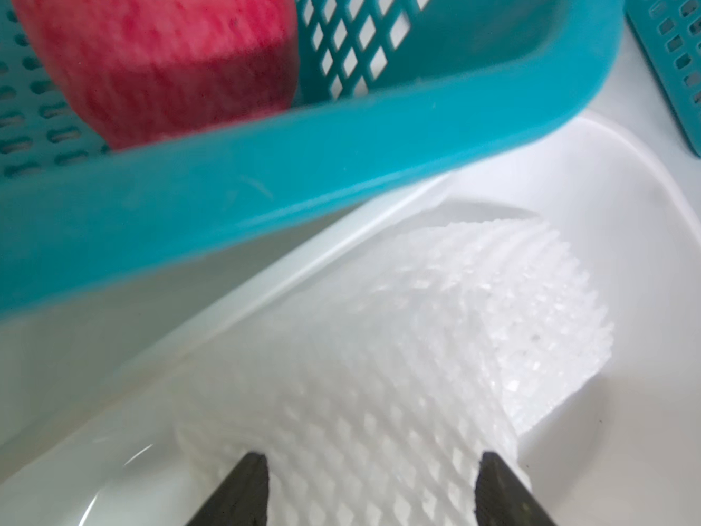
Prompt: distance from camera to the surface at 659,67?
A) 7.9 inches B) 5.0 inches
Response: A) 7.9 inches

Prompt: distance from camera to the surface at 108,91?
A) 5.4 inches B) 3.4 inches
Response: B) 3.4 inches

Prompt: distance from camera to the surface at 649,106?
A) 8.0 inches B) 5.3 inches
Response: A) 8.0 inches

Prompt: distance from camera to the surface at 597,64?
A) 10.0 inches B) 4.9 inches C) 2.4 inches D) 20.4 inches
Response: C) 2.4 inches

